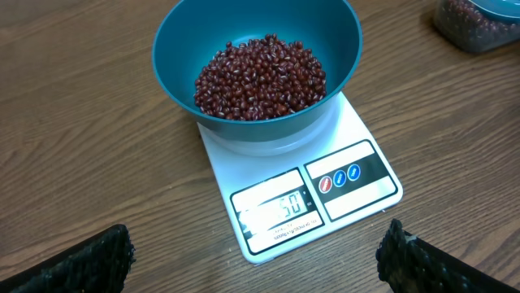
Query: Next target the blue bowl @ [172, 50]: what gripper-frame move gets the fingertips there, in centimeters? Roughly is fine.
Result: left: 8 cm, up: 5 cm and forward: 18 cm
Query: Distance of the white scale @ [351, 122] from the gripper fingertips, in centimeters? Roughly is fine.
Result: 19 cm
